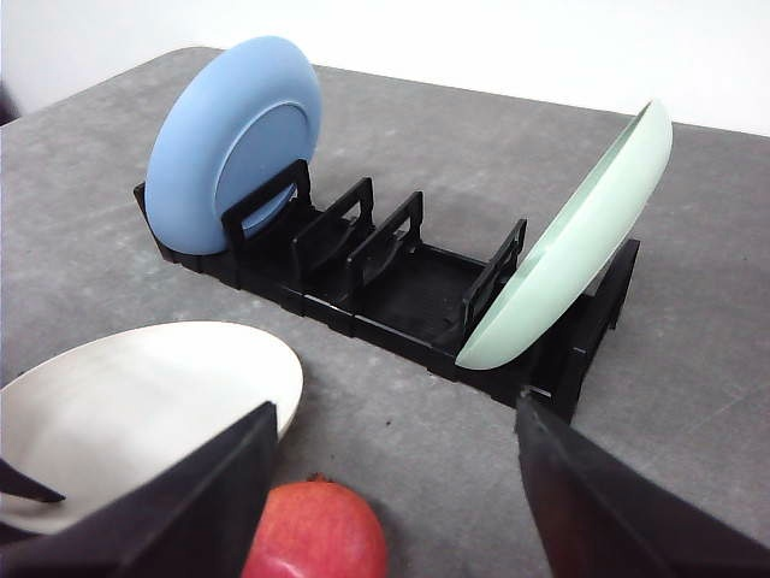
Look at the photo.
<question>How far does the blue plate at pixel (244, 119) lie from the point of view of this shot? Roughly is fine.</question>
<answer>The blue plate at pixel (244, 119) has a depth from the camera of 39 cm.</answer>
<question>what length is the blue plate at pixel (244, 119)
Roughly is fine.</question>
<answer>The estimated length of the blue plate at pixel (244, 119) is 18 cm.</answer>
